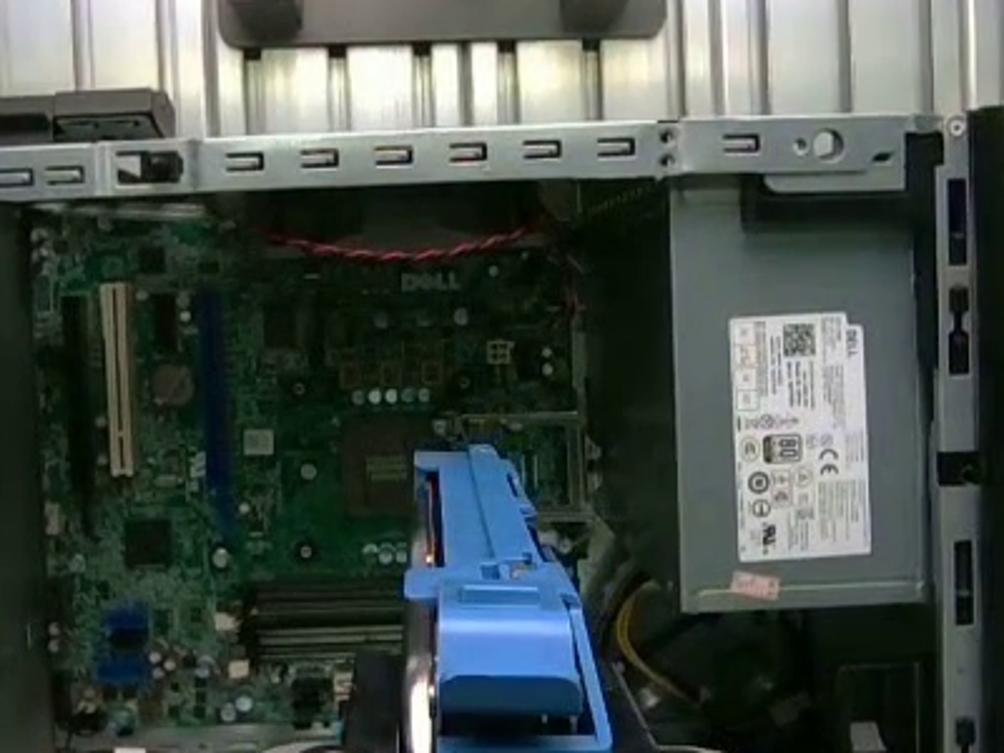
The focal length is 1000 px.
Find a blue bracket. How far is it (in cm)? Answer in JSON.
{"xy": [520, 709], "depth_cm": 11.8}
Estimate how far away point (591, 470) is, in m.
0.428
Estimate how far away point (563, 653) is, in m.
0.122
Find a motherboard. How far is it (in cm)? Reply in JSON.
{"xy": [242, 382], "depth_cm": 45.0}
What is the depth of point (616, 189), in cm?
37.4
